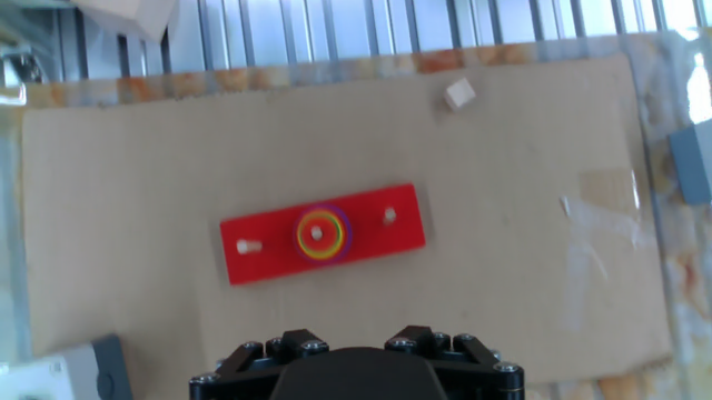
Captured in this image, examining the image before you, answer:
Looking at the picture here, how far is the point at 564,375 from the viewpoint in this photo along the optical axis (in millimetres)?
460

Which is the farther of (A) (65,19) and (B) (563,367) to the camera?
(A) (65,19)

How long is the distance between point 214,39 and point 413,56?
0.637ft

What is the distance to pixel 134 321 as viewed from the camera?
462mm

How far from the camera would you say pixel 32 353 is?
46.1 cm

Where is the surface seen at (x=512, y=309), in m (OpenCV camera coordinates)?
(0.140, 0.094, 0.463)

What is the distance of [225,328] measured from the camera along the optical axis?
462 millimetres

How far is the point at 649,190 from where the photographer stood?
0.47 m

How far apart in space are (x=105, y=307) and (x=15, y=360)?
98mm

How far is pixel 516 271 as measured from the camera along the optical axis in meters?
0.47

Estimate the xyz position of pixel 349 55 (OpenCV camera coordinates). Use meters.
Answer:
(-0.010, -0.148, 0.489)

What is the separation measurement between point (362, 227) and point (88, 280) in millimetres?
257

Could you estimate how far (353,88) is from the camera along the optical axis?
1.574 ft

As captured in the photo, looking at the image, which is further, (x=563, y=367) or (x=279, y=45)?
(x=279, y=45)

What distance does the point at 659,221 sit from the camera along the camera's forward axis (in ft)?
1.56

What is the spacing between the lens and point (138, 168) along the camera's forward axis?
473mm

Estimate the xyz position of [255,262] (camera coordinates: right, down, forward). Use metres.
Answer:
(-0.095, 0.050, 0.454)

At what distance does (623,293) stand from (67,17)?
0.59m

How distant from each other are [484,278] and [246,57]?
1.017ft

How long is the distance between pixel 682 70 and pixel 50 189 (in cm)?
61.3
